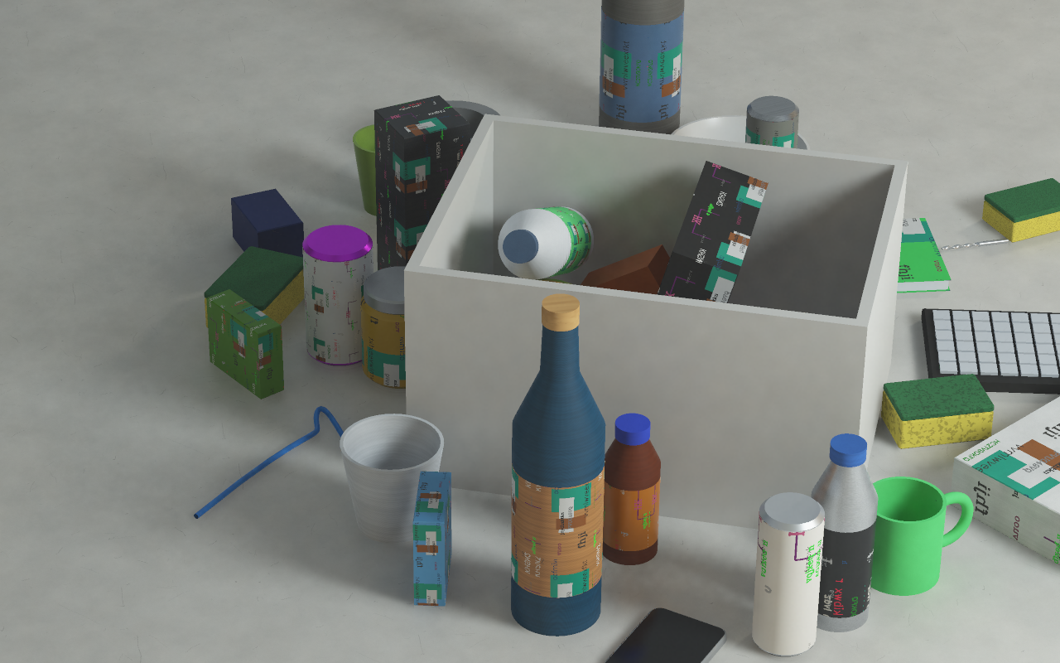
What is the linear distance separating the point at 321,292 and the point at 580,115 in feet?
1.921

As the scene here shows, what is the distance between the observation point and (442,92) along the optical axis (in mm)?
3310

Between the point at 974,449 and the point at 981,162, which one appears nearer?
the point at 974,449

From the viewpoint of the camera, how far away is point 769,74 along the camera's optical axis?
3355 millimetres

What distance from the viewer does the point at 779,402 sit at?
252.4cm

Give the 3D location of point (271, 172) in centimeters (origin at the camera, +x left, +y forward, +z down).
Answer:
(27.6, 314.7, -16.9)

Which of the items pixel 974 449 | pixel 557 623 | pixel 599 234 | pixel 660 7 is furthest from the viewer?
pixel 660 7

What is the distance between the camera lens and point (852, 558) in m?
2.433

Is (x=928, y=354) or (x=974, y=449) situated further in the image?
(x=928, y=354)

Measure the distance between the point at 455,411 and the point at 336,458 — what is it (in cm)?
14.4

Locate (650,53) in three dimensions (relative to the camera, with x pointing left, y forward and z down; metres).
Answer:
(-0.127, 3.123, -0.294)

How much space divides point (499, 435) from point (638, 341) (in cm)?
16.7

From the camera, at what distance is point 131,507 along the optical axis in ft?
8.587

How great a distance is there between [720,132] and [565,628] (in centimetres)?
88.6

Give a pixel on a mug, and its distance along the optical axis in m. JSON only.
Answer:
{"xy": [913, 534], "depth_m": 2.482}

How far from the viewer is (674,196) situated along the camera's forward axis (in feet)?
9.113

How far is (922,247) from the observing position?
2.996 metres

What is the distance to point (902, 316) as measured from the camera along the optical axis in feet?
9.531

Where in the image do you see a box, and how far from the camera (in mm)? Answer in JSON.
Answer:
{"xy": [714, 235], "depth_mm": 2627}
